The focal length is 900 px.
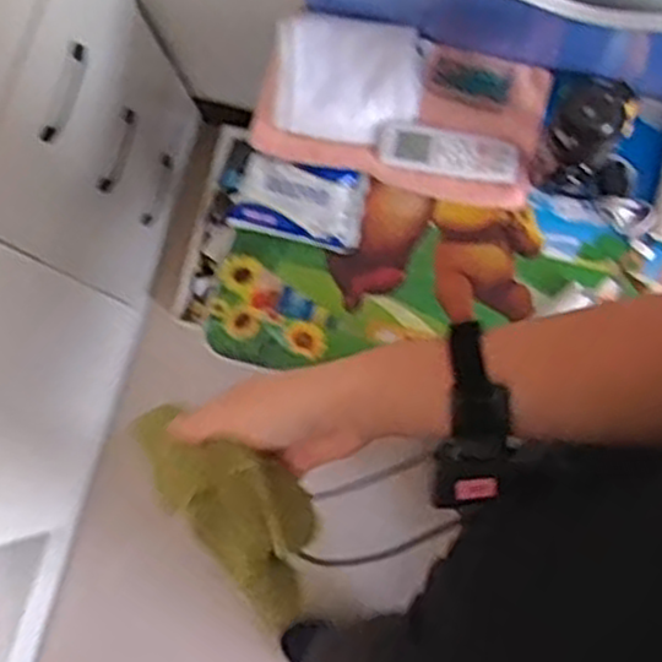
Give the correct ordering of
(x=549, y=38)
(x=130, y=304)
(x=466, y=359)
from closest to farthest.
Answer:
(x=466, y=359)
(x=549, y=38)
(x=130, y=304)

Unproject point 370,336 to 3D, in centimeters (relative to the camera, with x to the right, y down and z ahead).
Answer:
(4.7, 0.4, 103.7)

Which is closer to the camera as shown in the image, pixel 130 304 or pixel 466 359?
pixel 466 359

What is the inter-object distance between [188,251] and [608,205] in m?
0.779

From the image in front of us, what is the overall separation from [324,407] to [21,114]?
0.573 m

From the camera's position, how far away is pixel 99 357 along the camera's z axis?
1405 mm

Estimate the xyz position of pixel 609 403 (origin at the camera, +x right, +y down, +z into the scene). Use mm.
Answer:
(169, 43, 544)

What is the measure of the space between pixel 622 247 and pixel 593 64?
0.212m

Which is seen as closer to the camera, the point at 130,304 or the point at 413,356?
the point at 413,356

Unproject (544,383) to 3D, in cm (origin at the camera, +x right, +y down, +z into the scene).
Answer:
(13.1, 3.1, 55.2)

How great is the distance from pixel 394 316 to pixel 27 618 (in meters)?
0.818

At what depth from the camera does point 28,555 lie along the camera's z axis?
1460 millimetres

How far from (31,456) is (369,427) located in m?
0.895

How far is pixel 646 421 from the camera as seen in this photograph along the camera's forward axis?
0.540m

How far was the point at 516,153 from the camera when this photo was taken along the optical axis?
999mm

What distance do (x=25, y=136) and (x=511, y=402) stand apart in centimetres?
66.3

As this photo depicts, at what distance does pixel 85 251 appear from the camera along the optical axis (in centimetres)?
126.8

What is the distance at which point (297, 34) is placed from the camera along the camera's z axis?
3.287ft

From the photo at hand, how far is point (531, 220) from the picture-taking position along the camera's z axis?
1038 mm

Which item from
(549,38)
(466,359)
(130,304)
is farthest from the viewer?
(130,304)

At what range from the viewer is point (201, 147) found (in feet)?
5.349

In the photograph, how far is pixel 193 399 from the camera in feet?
4.951

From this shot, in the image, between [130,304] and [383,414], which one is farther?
[130,304]
